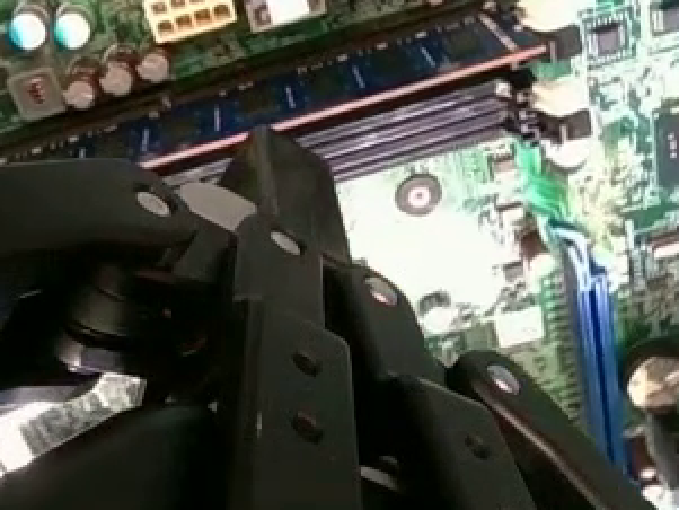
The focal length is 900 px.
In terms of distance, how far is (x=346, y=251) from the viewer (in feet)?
0.45

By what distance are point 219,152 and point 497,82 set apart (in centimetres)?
7.2

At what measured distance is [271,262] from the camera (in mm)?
117

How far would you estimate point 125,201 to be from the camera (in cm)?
11.2

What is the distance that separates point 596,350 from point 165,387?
17.9 cm

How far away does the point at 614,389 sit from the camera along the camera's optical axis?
0.880 feet

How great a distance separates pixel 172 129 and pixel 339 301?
0.08 metres

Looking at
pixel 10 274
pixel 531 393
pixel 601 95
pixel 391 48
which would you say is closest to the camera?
pixel 10 274

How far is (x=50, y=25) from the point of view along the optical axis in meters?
0.19

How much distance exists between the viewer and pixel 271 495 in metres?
0.07

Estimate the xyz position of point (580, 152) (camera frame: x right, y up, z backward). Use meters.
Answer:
(0.061, 0.026, -0.232)

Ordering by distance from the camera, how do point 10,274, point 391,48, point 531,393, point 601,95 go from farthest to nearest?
point 601,95 > point 391,48 > point 531,393 > point 10,274

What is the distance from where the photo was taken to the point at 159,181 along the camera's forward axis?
0.12 m

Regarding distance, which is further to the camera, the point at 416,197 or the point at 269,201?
the point at 416,197

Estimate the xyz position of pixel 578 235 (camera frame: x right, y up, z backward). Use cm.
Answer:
(6.0, 0.5, -23.3)

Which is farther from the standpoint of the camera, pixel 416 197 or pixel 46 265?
pixel 416 197

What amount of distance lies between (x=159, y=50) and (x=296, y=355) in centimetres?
11.7

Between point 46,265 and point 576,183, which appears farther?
point 576,183

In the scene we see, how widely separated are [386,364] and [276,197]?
0.124 feet

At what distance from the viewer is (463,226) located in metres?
0.24

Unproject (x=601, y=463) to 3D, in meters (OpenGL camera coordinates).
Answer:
(0.031, -0.025, -0.113)

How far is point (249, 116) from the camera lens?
0.18 meters

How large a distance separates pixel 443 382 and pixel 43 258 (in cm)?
5.3
